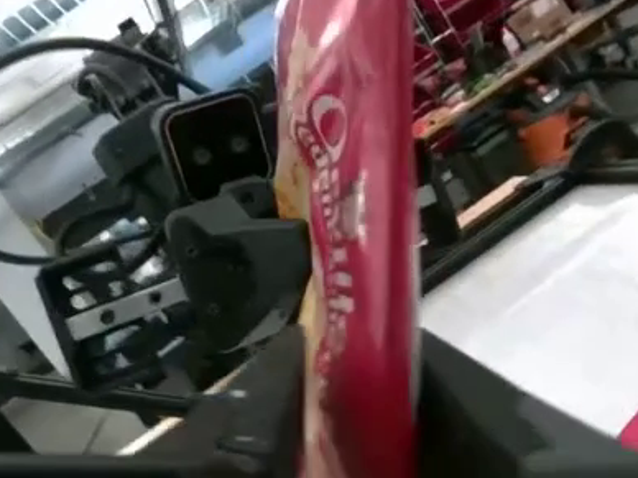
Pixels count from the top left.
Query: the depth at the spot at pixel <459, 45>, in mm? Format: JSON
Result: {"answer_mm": 3734}
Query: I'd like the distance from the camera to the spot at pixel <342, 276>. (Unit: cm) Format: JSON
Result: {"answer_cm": 9}
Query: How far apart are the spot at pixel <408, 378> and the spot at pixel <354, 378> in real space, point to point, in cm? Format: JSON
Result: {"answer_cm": 1}
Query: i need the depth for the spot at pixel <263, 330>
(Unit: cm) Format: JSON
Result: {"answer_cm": 19}
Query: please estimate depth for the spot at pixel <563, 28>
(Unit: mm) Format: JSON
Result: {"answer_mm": 3090}
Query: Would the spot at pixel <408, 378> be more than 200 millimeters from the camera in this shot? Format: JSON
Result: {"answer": false}
